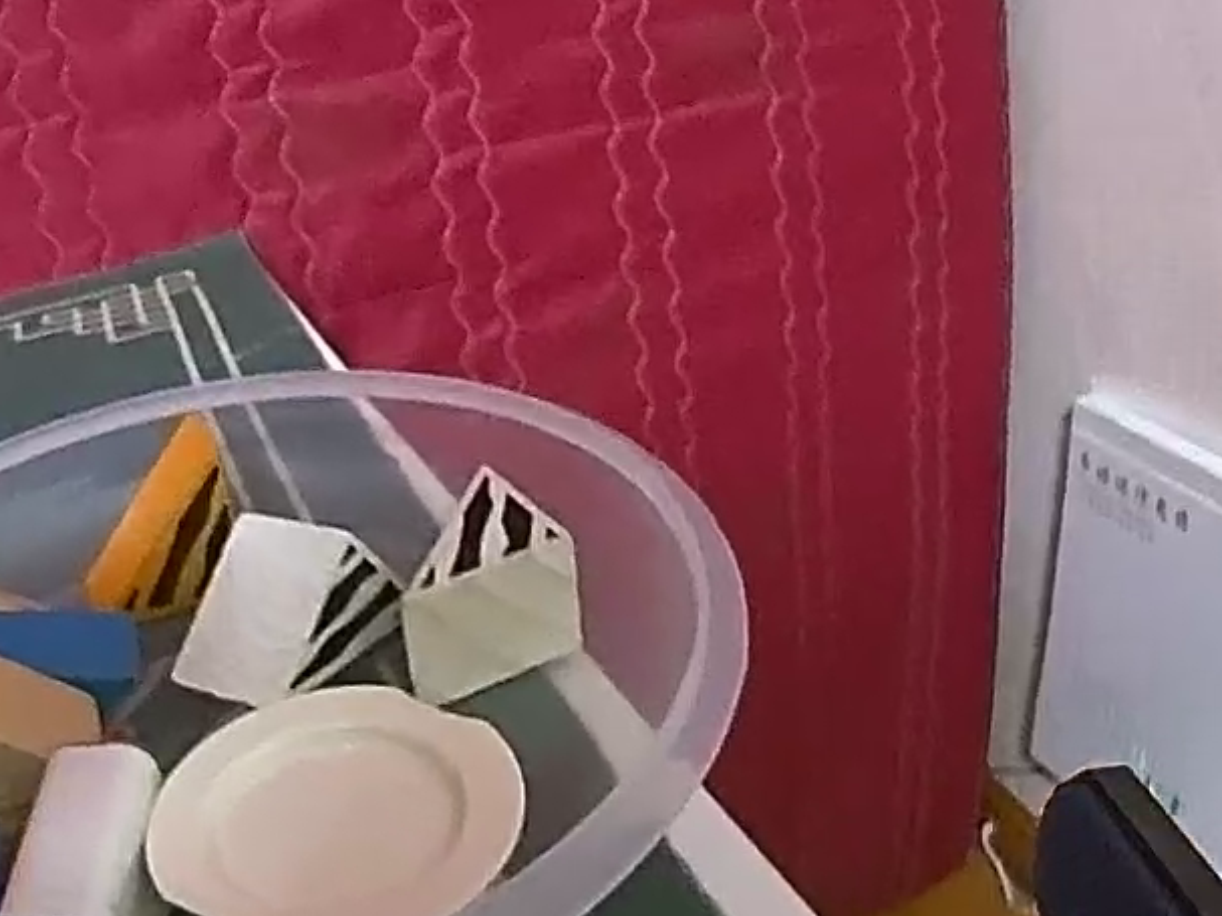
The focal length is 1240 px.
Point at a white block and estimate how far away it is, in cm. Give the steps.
Location: (500, 592)
Edges: (473, 478), (502, 681)
Span in the image = sqrt((502 - 473)^2 + (681 - 478)^2) = 205 px
Real span ≈ 4.7 cm
Depth = focal length * real span / span in the image = 1240 * 4.7 / 205 = 28.4 cm
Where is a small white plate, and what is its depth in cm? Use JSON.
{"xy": [343, 820], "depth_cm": 20.7}
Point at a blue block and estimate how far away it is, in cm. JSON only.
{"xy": [85, 647], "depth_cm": 26.1}
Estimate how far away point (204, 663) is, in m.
0.254
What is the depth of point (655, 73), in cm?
65.5
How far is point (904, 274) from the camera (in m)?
0.765
